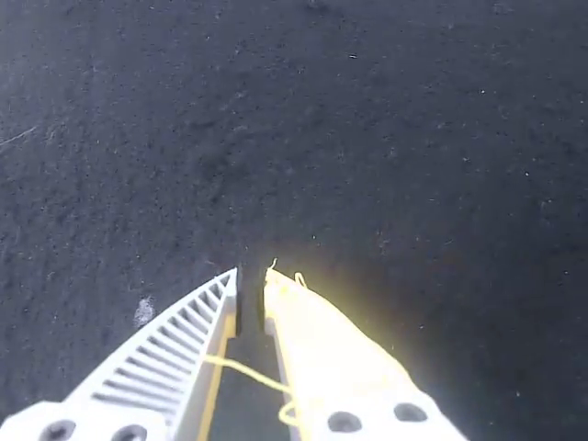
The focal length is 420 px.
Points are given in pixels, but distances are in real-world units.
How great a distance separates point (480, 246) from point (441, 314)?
0.04 meters

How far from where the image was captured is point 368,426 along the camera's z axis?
71mm

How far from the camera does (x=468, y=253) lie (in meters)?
0.18

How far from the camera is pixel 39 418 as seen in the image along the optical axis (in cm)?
7.1

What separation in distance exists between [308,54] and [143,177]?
0.400 feet

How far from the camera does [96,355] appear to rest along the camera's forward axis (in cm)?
18.6

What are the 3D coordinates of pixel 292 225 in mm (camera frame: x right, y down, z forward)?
(4, 5, 201)

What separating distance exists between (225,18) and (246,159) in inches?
4.72

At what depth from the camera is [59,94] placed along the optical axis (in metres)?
0.27

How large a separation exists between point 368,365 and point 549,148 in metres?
0.17

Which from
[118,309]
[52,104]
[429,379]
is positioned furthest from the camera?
[52,104]

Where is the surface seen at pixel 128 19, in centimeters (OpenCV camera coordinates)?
(-11.1, -14.0, 30.0)

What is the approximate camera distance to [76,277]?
206 millimetres

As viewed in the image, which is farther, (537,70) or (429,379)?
(537,70)

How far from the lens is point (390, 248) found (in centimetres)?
18.7

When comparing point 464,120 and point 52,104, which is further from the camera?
point 52,104

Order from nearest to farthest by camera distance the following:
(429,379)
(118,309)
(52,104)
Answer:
(429,379) → (118,309) → (52,104)

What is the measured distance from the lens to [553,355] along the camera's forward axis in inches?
6.19

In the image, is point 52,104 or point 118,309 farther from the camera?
point 52,104

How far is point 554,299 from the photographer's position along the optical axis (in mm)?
167

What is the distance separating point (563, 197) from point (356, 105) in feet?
0.35

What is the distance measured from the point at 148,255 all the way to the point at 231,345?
0.207 feet

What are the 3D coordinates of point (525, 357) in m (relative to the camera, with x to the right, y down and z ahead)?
(0.091, 0.054, 0.158)
